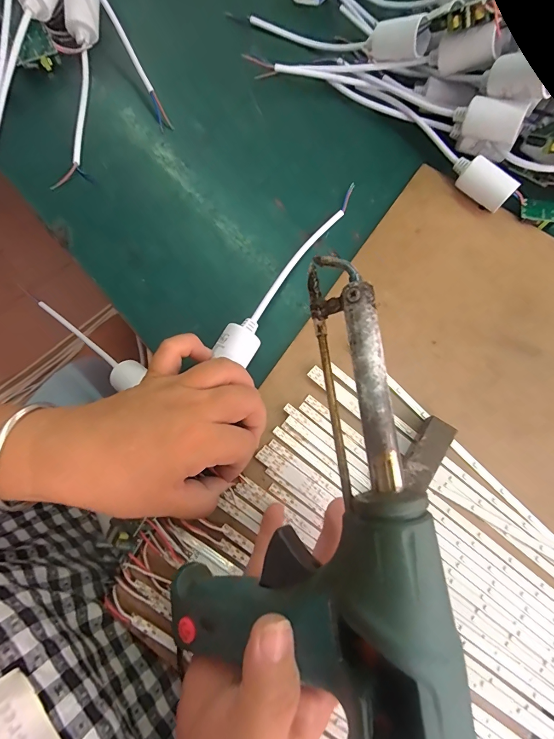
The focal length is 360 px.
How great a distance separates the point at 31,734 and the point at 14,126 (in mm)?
423

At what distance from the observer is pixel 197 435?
201mm

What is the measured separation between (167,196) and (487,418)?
1.039ft

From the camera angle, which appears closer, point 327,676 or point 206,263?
point 327,676

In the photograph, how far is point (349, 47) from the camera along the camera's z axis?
1.128 feet

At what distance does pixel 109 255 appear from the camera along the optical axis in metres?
0.30

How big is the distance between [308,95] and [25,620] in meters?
0.46

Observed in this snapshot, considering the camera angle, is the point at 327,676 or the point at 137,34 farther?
the point at 137,34

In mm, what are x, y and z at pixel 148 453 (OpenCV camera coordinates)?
(-68, 45, 193)

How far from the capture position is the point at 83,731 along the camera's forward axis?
162 mm

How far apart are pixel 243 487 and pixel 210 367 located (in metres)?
0.09

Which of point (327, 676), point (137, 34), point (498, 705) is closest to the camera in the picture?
point (327, 676)

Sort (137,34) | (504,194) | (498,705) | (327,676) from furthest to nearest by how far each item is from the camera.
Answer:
(137,34), (504,194), (498,705), (327,676)

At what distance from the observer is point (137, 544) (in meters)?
0.24

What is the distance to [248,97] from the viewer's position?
1.139 feet

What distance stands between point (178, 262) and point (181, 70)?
211 mm

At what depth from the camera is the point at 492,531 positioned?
0.25 meters

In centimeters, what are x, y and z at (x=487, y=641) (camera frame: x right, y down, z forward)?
(13.6, 17.6, 23.4)

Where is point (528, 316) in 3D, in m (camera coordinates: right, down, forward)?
(0.204, -0.043, 0.294)

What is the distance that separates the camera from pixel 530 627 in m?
0.24

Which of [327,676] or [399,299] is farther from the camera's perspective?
[399,299]

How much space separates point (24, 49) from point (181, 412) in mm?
373

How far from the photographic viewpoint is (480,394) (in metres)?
0.28
